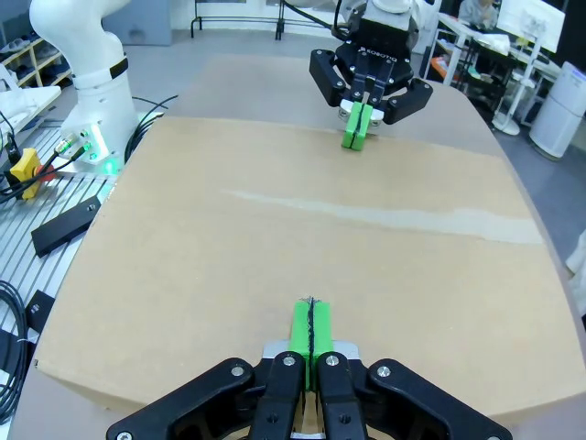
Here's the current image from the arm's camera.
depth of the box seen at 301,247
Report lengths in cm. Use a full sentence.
The camera sees the box seen at 301,247 at a depth of 20 cm.
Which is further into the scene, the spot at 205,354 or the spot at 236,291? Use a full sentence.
As for the spot at 205,354 and the spot at 236,291, the farther away is the spot at 236,291.
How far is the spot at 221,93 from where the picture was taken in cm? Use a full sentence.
The spot at 221,93 appears at a camera distance of 54 cm.
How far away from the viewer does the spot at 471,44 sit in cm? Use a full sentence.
Looking through the camera, the spot at 471,44 is about 207 cm away.
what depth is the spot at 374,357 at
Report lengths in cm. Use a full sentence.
Along the camera's viewing axis, the spot at 374,357 is 15 cm out.
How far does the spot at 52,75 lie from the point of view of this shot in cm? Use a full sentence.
The camera's distance to the spot at 52,75 comes out to 215 cm.
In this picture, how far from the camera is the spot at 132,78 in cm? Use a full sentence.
The spot at 132,78 has a depth from the camera of 251 cm.
